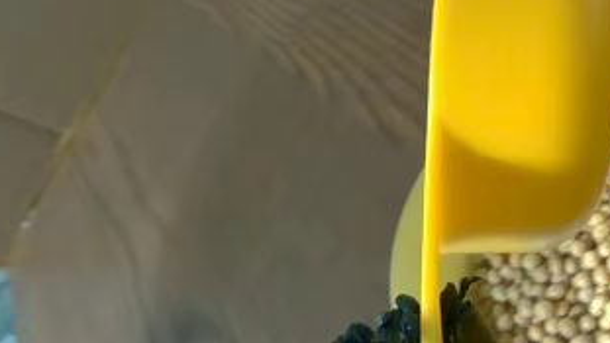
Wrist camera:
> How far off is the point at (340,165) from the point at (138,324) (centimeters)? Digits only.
26.3
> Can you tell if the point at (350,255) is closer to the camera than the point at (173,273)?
Yes.
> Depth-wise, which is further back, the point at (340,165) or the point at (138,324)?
point at (138,324)
